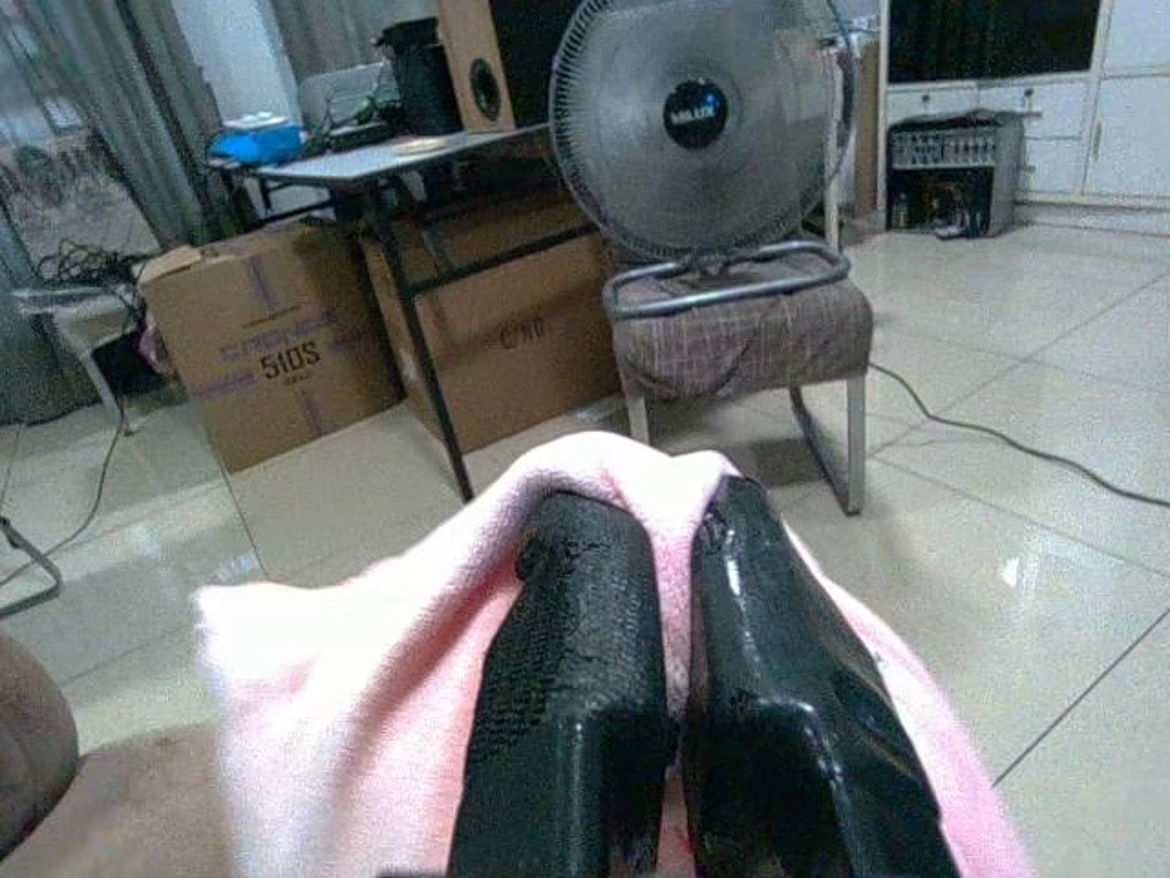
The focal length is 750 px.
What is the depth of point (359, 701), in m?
0.094
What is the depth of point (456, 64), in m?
1.480
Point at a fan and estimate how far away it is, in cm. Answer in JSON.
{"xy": [691, 114], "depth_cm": 109.6}
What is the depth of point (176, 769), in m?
0.649
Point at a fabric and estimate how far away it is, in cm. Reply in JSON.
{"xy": [348, 685], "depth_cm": 9.6}
